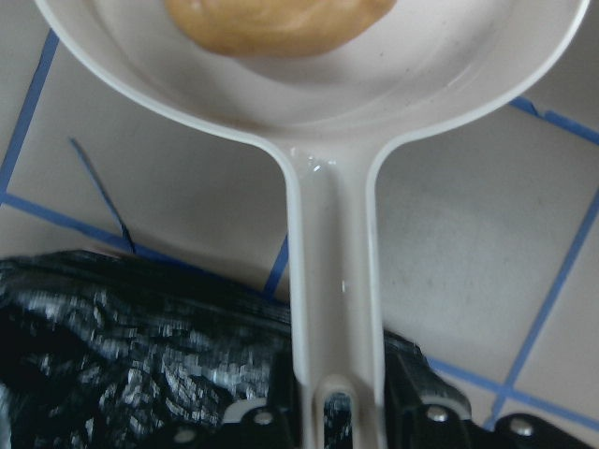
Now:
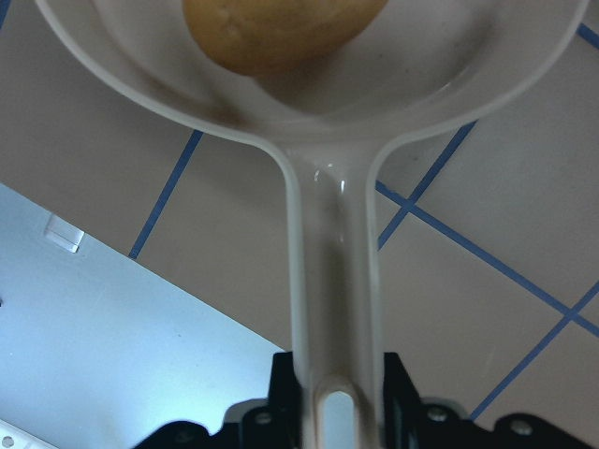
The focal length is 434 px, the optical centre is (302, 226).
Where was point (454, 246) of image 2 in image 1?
out of view
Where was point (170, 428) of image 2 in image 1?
on the gripper
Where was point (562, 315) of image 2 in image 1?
out of view
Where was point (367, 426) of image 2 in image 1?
moved
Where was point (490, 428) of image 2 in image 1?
on the gripper
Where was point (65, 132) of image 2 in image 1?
out of view
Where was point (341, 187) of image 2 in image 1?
moved
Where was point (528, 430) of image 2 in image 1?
on the gripper
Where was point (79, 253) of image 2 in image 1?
out of view
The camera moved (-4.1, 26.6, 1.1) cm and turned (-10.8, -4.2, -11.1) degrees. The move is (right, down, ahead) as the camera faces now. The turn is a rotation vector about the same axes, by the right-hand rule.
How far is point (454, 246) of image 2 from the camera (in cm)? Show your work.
In image 1: out of view, so can't triangulate
Estimated depth ≈ 48.9 cm
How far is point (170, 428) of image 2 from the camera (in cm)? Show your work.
In image 1: it moves with the camera, so can't triangulate
Estimated depth ≈ 10.5 cm
